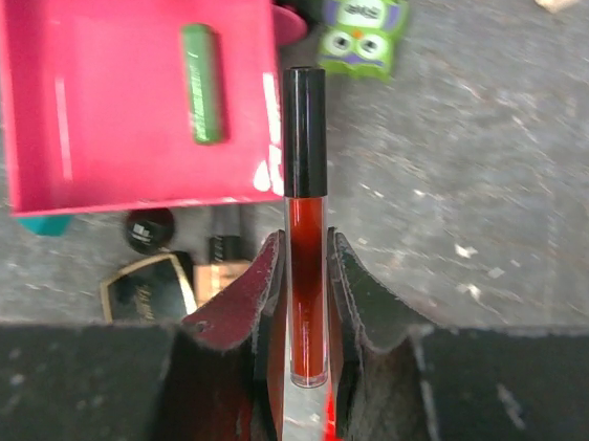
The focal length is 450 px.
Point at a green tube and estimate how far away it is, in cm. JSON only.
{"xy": [199, 56], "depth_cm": 25.8}
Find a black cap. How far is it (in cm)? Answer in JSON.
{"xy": [304, 122], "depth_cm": 13.4}
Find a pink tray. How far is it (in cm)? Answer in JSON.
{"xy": [94, 6], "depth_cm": 28.8}
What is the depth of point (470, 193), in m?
0.29
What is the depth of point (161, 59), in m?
0.28
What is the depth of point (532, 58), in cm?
29.7
